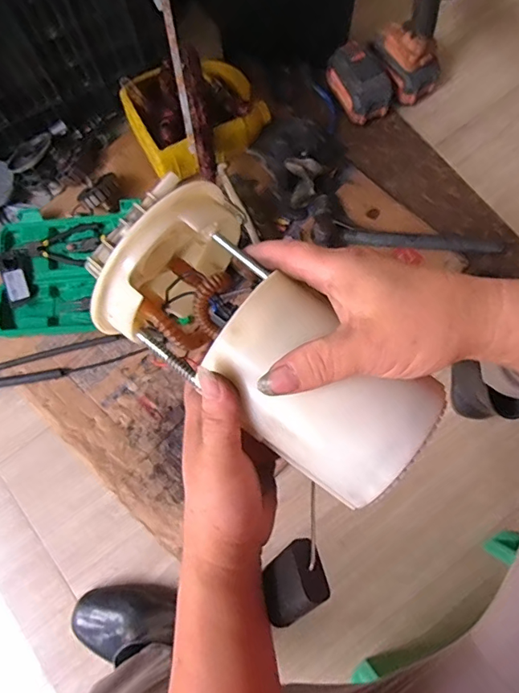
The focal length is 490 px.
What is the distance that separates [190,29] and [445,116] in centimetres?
55.4

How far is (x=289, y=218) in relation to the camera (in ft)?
2.846

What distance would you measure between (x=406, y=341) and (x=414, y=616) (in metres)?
0.659

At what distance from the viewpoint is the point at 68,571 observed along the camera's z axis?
762mm

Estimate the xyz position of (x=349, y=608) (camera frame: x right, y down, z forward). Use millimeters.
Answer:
(134, 389, 722)

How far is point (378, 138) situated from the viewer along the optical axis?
0.920m

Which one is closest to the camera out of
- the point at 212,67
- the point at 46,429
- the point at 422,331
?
the point at 422,331

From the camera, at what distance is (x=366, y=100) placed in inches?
34.38

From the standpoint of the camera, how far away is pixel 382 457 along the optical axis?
0.285m

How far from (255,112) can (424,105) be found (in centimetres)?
34.0

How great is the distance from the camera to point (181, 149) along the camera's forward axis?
80.8 centimetres

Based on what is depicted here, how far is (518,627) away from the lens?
374 mm

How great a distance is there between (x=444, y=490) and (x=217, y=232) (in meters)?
0.655

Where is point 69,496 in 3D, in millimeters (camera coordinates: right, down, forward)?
(-309, 243, 790)

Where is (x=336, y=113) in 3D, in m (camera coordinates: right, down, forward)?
(0.146, -0.444, 0.928)

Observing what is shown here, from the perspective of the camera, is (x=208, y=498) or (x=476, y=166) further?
(x=476, y=166)

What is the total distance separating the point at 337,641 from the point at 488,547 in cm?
26.5

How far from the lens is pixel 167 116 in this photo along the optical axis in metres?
0.824

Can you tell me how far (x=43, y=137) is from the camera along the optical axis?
89.9 centimetres

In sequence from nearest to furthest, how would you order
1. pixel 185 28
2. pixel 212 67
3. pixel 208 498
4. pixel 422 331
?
pixel 422 331 → pixel 208 498 → pixel 212 67 → pixel 185 28

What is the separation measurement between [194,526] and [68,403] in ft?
1.968

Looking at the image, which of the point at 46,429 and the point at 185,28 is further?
the point at 185,28

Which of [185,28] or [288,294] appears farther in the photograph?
[185,28]
